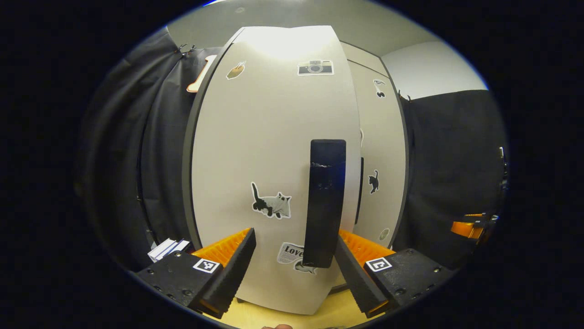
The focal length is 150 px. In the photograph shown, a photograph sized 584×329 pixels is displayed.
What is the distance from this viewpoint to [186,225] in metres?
0.477

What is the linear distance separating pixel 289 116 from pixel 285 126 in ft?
0.042

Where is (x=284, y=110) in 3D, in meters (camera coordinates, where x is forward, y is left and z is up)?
(0.138, 0.007, 0.064)

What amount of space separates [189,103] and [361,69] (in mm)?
685

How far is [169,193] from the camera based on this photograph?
45.6 cm

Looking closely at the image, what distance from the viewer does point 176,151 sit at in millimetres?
468

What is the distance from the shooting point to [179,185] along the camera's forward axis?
18.77 inches

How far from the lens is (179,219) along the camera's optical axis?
0.468 metres

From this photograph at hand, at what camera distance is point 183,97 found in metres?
0.458

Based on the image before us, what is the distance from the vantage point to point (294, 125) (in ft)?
0.446

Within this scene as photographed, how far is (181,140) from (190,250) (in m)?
0.498

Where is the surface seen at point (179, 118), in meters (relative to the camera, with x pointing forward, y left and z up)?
(0.461, 0.486, 0.239)

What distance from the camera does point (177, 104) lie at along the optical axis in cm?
45.0

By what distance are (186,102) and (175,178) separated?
0.381 meters

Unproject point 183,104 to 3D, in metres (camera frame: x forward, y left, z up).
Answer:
(0.462, 0.482, 0.313)

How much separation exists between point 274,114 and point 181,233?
28.42 inches

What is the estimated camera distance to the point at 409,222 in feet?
1.659
